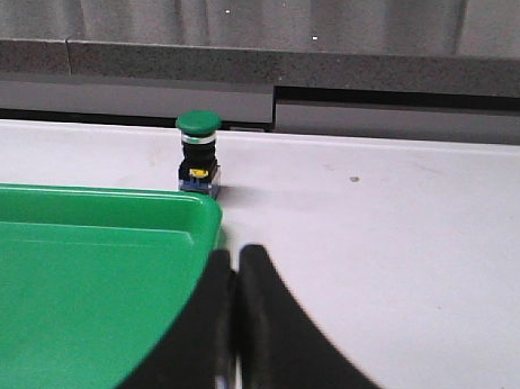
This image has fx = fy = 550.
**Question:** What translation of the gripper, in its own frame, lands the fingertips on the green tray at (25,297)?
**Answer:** Left 5.6 inches, down 6.3 inches, forward 8.5 inches.

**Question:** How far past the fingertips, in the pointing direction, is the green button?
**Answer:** 13.1 inches.

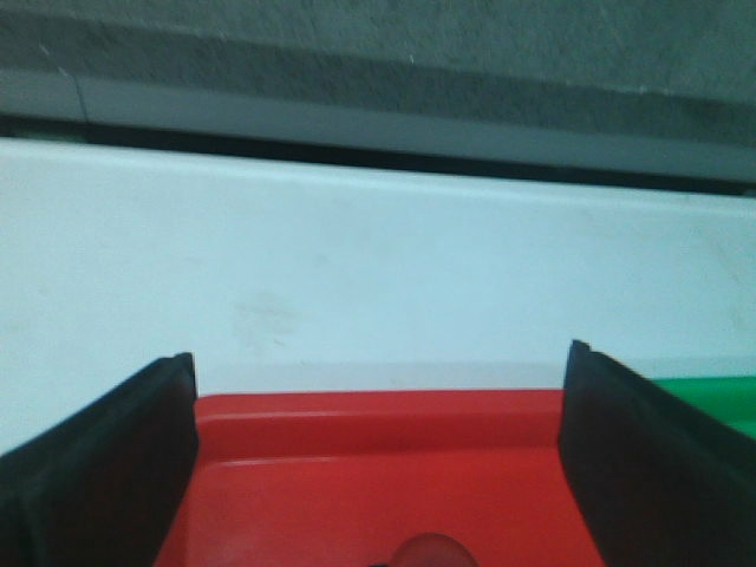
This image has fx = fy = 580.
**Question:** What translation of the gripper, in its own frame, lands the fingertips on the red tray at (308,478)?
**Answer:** Left 1.3 inches, down 5.4 inches, forward 5.6 inches.

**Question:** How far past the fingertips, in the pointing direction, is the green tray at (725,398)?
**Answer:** 8.6 inches.

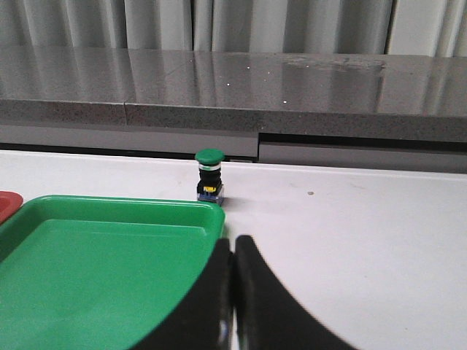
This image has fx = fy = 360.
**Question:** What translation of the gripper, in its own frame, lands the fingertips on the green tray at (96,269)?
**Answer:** Left 5.6 inches, down 6.3 inches, forward 8.6 inches.

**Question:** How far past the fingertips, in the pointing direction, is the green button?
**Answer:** 13.1 inches.

